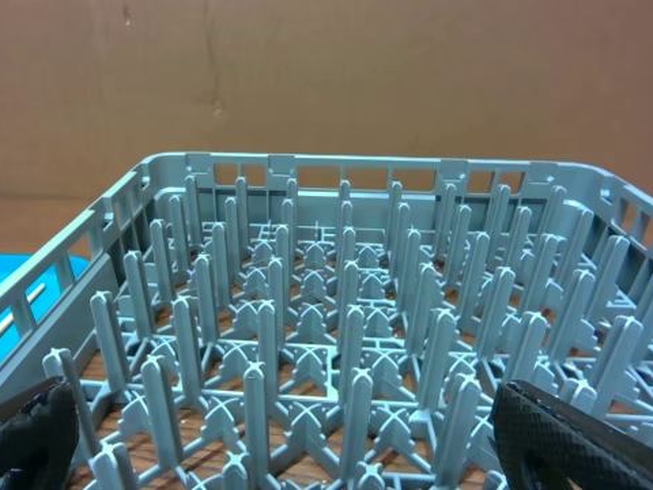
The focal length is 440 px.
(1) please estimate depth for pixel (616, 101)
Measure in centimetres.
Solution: 56.3 centimeters
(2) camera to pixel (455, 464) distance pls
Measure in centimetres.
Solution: 24.5 centimeters
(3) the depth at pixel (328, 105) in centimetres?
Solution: 55.5 centimeters
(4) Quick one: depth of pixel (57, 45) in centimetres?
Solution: 51.6 centimeters
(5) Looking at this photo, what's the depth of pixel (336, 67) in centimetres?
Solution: 53.5 centimeters
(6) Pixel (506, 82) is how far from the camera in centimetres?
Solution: 54.8 centimeters
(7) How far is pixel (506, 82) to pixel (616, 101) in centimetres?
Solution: 13.6 centimeters
